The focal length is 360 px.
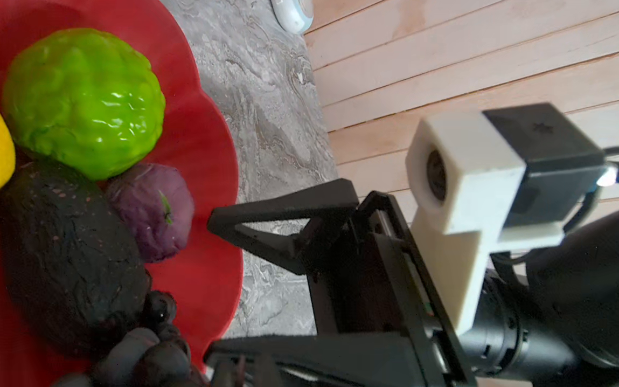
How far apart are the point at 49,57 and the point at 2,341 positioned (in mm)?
126

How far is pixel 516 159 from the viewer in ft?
0.415

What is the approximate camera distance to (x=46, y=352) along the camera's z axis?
16.5cm

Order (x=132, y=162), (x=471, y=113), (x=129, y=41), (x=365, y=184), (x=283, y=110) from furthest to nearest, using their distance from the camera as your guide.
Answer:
(x=365, y=184) → (x=283, y=110) → (x=129, y=41) → (x=132, y=162) → (x=471, y=113)

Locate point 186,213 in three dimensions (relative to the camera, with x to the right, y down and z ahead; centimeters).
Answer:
(-7.4, 1.1, 20.7)

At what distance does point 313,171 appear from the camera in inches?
22.41

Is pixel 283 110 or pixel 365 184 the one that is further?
pixel 365 184

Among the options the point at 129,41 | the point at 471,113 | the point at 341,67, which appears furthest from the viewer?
the point at 341,67

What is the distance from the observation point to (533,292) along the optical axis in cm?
21.0

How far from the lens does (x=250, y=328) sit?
0.350 meters

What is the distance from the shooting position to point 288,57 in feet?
1.795

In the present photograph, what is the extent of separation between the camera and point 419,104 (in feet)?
2.279

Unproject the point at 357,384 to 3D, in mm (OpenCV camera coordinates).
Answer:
(17, 68, 149)

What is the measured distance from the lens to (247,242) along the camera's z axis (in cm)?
20.4

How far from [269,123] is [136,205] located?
284 mm

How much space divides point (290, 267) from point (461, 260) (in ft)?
0.329

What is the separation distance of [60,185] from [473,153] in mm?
164

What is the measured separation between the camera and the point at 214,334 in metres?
0.225

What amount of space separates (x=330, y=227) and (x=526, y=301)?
4.22 inches

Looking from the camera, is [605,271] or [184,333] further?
[184,333]

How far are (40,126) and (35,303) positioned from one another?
0.240 ft

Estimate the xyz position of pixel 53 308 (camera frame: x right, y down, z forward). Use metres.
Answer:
(-0.110, 0.046, 0.141)
